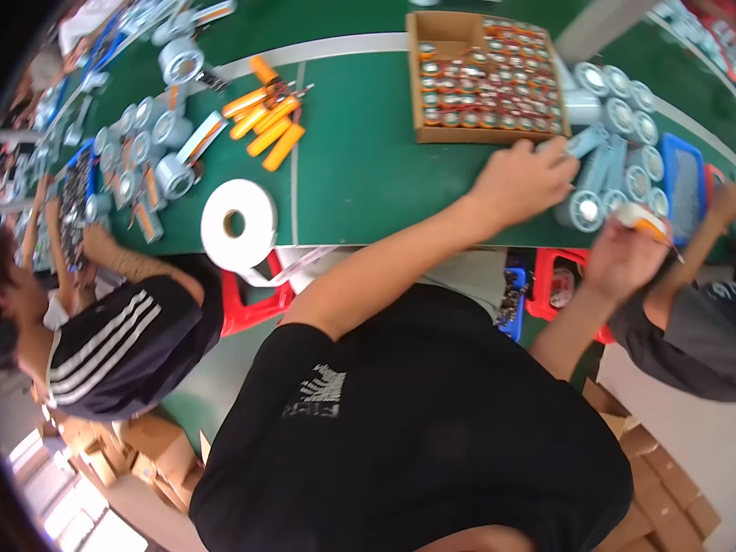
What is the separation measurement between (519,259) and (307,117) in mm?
1045

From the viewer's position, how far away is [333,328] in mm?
305

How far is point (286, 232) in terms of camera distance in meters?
0.402

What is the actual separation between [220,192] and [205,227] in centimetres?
6.2

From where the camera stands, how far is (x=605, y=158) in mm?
281

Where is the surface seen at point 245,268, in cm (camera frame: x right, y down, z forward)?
(-19.0, -1.2, 41.0)

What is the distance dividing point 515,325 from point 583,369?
63.9cm

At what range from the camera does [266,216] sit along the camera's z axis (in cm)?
38.2

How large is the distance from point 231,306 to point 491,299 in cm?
74.2

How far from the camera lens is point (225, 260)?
409 mm

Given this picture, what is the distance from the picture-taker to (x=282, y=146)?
0.360 m

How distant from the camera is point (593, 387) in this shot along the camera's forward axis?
1066 millimetres

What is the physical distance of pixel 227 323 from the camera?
79.8cm

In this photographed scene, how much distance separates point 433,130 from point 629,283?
28.3 cm

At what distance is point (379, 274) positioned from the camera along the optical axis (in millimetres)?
299

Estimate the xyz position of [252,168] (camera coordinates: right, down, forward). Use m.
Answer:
(-0.178, -0.160, 0.381)

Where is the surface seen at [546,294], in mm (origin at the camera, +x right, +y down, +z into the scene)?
(657, 70, 900)
